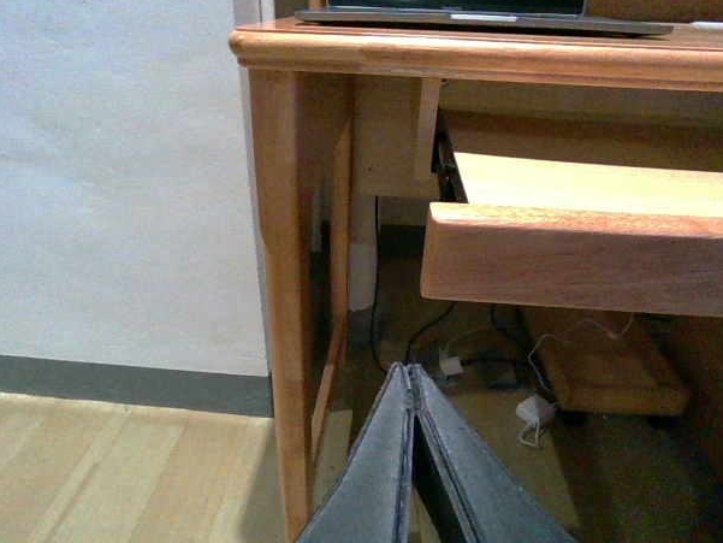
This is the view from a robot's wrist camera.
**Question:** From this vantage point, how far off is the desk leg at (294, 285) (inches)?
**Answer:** 18.5 inches

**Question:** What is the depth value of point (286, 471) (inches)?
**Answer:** 24.3 inches

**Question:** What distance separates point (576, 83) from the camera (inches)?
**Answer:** 13.5 inches

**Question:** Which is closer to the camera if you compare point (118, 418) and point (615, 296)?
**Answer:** Point (615, 296)

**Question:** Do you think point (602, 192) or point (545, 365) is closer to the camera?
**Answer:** Point (602, 192)

